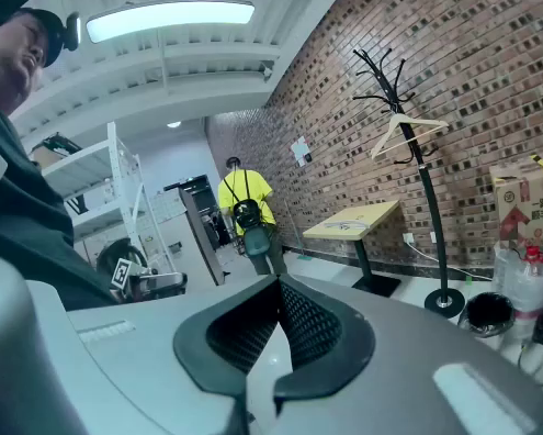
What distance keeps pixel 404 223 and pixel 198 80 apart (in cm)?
270.9

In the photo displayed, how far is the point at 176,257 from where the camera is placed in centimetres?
232.0

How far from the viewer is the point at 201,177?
535.7cm

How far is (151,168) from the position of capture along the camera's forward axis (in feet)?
15.39

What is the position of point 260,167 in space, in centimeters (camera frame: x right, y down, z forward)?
(-21.8, -96.3, 308.7)

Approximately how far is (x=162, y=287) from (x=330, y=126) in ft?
5.54

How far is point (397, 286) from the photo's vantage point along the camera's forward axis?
1215mm

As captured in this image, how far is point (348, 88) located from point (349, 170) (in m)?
0.75

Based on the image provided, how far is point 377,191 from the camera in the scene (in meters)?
1.26

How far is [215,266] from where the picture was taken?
9.552 ft

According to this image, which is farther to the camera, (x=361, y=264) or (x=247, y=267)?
(x=247, y=267)

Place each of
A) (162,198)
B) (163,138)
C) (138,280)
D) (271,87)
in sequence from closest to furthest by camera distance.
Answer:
(138,280), (271,87), (162,198), (163,138)

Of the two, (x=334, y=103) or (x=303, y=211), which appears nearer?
(x=334, y=103)

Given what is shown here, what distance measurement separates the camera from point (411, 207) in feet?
3.41

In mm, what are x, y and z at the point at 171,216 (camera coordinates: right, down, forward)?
(-1526, 22, 2339)

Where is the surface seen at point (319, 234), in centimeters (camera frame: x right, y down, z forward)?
(36.3, 13.3, 122.1)

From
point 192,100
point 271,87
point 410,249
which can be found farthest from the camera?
point 271,87

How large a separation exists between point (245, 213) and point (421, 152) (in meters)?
1.51

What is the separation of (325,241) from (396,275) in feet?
3.30

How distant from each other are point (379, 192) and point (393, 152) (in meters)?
0.38

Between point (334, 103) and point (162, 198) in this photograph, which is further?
point (162, 198)

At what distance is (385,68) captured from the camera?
71.9 centimetres

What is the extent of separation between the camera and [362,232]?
909 millimetres
